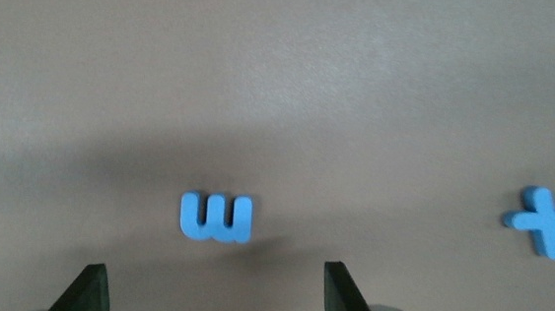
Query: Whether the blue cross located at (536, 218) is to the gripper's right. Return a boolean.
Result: true
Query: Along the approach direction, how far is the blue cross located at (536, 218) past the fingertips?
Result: Roughly 2.7 centimeters ahead of the tips.
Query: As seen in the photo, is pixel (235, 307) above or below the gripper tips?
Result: Pixel (235, 307) appears below the gripper tips in the photo.
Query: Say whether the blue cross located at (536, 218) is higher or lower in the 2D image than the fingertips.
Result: The blue cross located at (536, 218) is higher in the 2D image.
